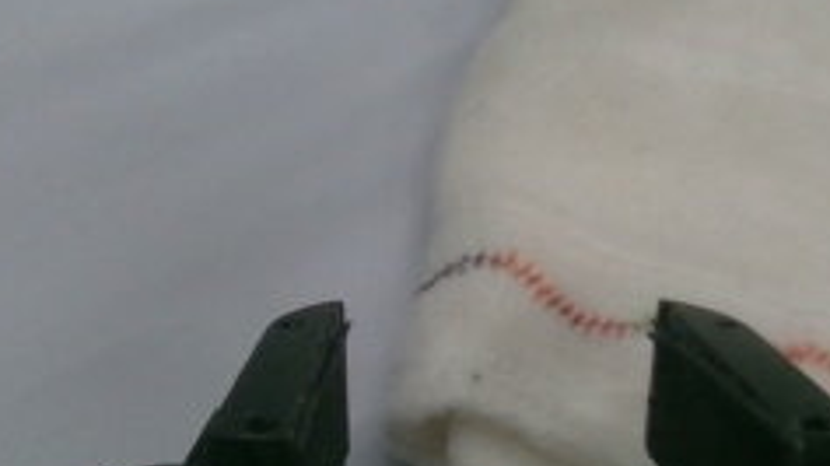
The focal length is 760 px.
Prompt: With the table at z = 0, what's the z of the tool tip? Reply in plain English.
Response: The drop is 26 mm.

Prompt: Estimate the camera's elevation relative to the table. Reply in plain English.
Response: It's 130 mm up.

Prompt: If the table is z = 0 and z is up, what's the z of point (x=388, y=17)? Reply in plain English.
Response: It's 0 mm up.

